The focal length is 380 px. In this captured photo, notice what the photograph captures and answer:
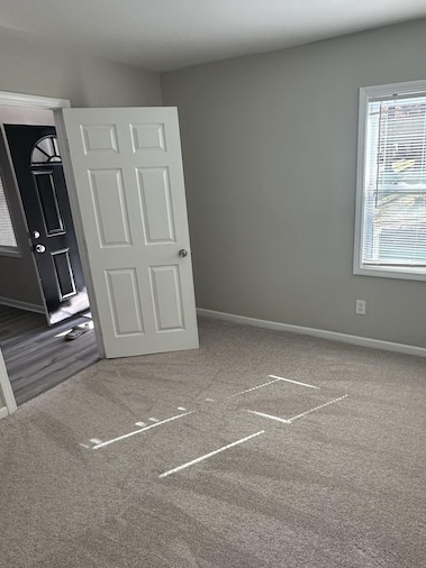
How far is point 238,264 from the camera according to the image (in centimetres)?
390

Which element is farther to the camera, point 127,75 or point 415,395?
point 127,75

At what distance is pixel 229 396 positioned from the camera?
9.06ft

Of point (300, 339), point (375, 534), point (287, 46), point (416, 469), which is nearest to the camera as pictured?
point (375, 534)

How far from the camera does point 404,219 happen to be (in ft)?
9.33

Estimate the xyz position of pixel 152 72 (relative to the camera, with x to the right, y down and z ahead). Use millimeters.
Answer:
(-564, -2081, 3833)

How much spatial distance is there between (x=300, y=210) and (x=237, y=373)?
154 centimetres

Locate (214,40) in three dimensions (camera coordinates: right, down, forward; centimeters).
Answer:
(3, -183, 288)

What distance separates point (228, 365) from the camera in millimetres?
3215

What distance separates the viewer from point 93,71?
3318mm

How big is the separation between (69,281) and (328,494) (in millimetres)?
3991

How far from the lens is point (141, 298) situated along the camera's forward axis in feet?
11.4

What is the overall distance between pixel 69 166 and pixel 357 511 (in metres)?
3.06

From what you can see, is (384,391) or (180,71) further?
(180,71)

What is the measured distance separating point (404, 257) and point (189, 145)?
2.34 meters

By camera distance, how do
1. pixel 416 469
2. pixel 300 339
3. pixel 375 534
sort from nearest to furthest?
pixel 375 534 < pixel 416 469 < pixel 300 339

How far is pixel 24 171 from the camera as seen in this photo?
171 inches

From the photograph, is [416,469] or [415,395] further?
[415,395]

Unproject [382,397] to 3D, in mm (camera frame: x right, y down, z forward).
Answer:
(1208, 807, 2531)

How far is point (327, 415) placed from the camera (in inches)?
95.3

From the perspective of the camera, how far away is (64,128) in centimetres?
311

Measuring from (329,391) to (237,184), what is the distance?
2090 millimetres

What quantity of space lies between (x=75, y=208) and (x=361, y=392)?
267 cm
